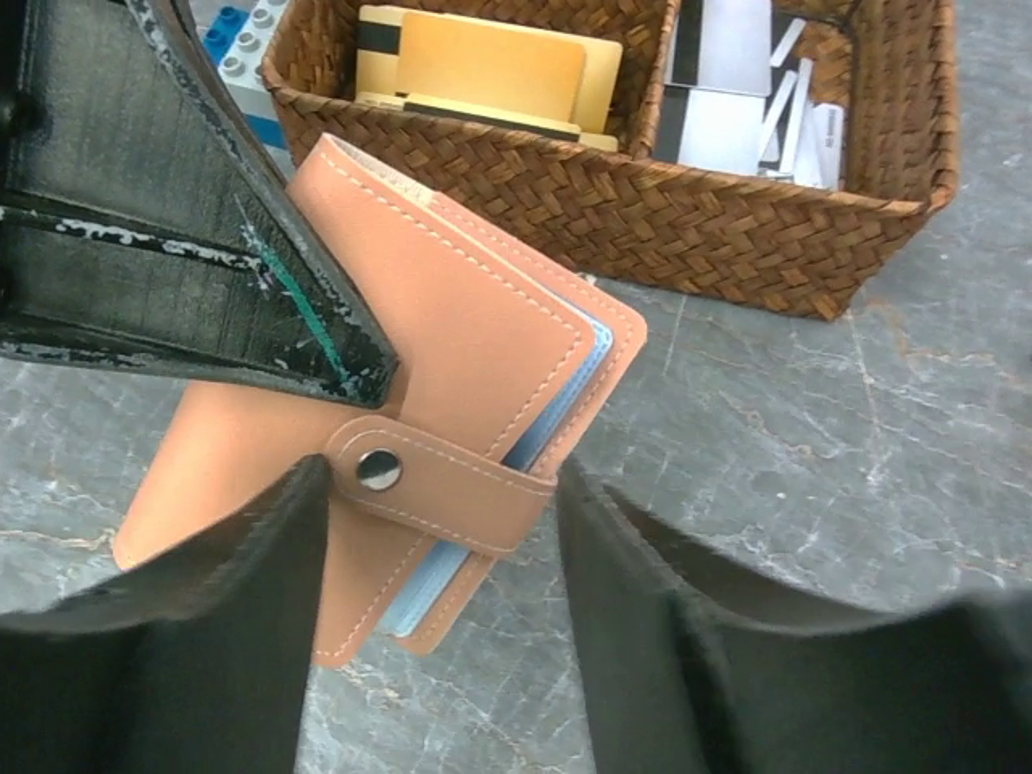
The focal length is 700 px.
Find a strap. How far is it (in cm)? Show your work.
Position in the image: (418, 482)
Endpoints: (326, 445), (532, 524)
Size in pixels = sqrt((532 - 326)^2 + (524 - 445)^2) = 221 px
Actual size ≈ 4.9 cm
Distance from the camera = focal length * actual size / size in pixels = 700 * 4.9 / 221 = 15.5 cm
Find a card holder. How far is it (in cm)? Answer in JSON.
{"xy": [471, 299], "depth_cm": 14.0}
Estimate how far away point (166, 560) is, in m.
0.09
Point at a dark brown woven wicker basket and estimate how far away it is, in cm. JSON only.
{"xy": [747, 241], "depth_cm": 27.1}
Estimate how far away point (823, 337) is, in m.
0.31
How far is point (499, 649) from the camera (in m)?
0.26
